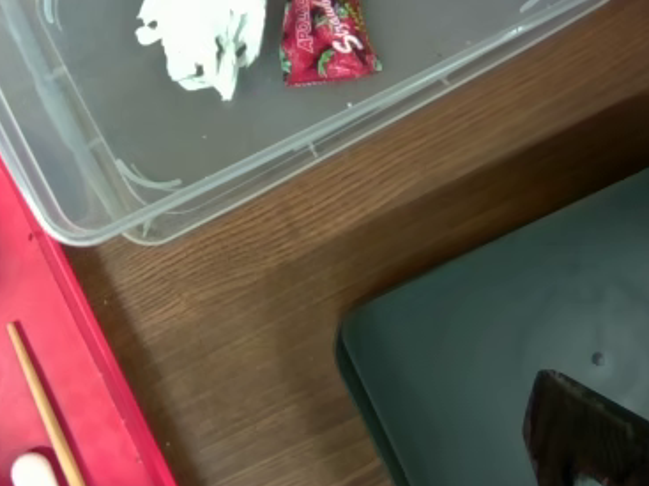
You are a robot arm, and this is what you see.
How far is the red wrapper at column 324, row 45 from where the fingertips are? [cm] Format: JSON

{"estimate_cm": 24.6}

